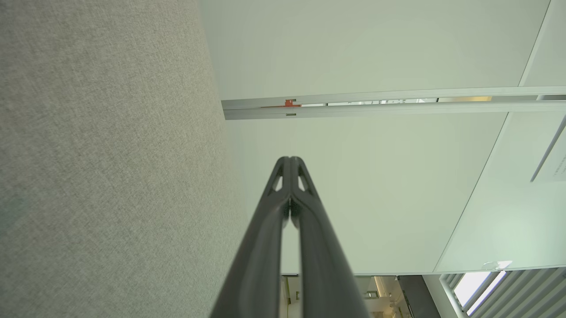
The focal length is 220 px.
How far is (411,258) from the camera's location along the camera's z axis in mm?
1024

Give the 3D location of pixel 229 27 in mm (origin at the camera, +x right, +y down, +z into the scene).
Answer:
(-156, -358, 624)

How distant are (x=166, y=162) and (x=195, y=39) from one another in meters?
0.19

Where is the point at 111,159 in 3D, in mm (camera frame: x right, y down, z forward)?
(-133, 7, 164)

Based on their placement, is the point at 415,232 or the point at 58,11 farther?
the point at 415,232

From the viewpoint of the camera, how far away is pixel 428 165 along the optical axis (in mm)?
808

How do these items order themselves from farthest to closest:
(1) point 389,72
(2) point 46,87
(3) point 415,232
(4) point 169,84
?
1. (3) point 415,232
2. (1) point 389,72
3. (4) point 169,84
4. (2) point 46,87

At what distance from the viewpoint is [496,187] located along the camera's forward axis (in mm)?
847

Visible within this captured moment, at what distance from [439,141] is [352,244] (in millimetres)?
595

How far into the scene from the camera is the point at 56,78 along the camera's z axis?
126mm

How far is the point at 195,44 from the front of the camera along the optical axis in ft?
1.02

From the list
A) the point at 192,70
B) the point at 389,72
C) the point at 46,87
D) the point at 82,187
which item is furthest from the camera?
the point at 389,72

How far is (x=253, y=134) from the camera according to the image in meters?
0.79

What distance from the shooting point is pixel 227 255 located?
397mm

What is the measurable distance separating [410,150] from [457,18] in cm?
41.8

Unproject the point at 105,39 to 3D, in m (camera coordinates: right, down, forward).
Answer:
(-0.137, -0.085, 0.161)

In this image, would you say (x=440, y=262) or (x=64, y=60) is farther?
(x=440, y=262)

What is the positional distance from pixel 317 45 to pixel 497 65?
548 mm

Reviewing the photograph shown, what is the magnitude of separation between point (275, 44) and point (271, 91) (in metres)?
0.14

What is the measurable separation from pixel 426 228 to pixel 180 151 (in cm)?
107.9

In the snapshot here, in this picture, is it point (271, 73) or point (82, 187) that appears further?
point (271, 73)

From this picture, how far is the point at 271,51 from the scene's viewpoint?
0.65 m

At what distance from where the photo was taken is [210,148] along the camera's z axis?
34.5 cm
